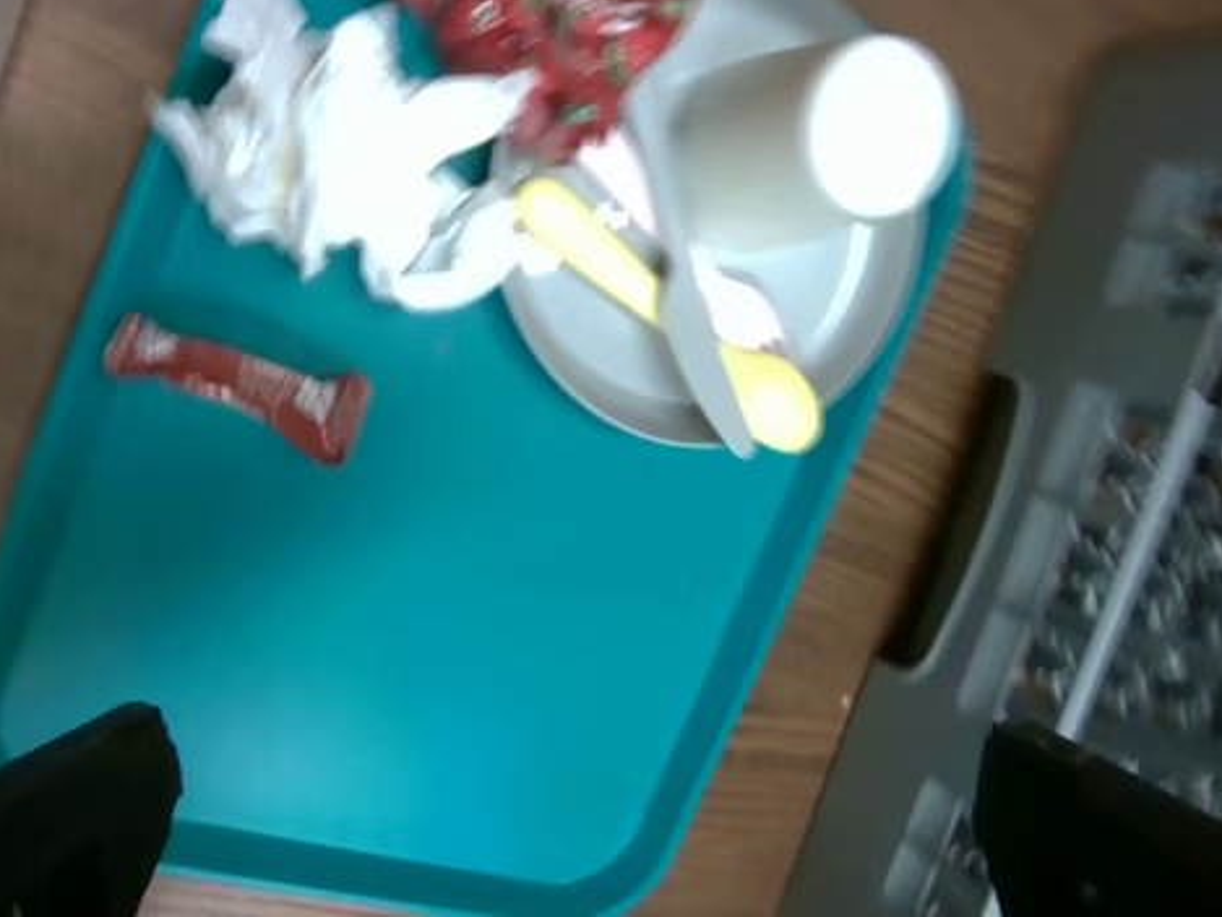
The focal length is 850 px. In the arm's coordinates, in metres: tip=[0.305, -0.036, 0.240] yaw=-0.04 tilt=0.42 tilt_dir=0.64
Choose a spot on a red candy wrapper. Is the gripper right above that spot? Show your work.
Red candy wrapper: pixel (311, 410)
Where the gripper would land: (365, 418)
Error right in the picture ≈ -0.019 m
Error up in the picture ≈ 0.007 m
Picture right, in the arm's axes = (cos(yaw), sin(yaw)) = (cos(-0.04), sin(-0.04)) = (0.999, -0.040)
Picture up, in the arm's axes = (-sin(yaw), cos(yaw)) = (0.040, 0.999)
Move = error right * picture right + error up * picture up = -0.019 * (0.999, -0.040) + 0.007 * (0.040, 0.999) = (-0.019, 0.008) m
Target = tip + move = (0.305, -0.036) + (-0.019, 0.008) = (0.286, -0.028) m
Length of the move = sqrt((-0.019)^2 + 0.008^2) = 0.021 m
Lined up (within 0.02 m)? 0.021 >= 0.02, so no
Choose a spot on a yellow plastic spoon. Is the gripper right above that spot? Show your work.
Yellow plastic spoon: pixel (556, 214)
Where the gripper would land: (365, 418)
Error right in the picture ≈ 0.071 m
Error up in the picture ≈ 0.077 m
Picture right, in the arm's axes = (cos(yaw), sin(yaw)) = (cos(-0.04), sin(-0.04)) = (0.999, -0.040)
Picture up, in the arm's axes = (-sin(yaw), cos(yaw)) = (0.040, 0.999)
Move = error right * picture right + error up * picture up = 0.071 * (0.999, -0.040) + 0.077 * (0.040, 0.999) = (0.074, 0.074) m
Target = tip + move = (0.305, -0.036) + (0.074, 0.074) = (0.379, 0.038) m
Length of the move = sqrt(0.074^2 + 0.074^2) = 0.105 m
Lined up (within 0.02 m)? 0.105 >= 0.02, so no
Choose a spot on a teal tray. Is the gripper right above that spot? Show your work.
Teal tray: pixel (439, 631)
Where the gripper would land: (365, 418)
Error right in the picture ≈ 0.027 m
Error up in the picture ≈ -0.090 m
Picture right, in the arm's axes = (cos(yaw), sin(yaw)) = (cos(-0.04), sin(-0.04)) = (0.999, -0.040)
Picture up, in the arm's axes = (-sin(yaw), cos(yaw)) = (0.040, 0.999)
Move = error right * picture right + error up * picture up = 0.027 * (0.999, -0.040) + (-0.090) * (0.040, 0.999) = (0.023, -0.091) m
Target = tip + move = (0.305, -0.036) + (0.023, -0.091) = (0.328, -0.127) m
Length of the move = sqrt(0.023^2 + (-0.091)^2) = 0.094 m
Lined up (within 0.02 m)? 0.094 >= 0.02, so no
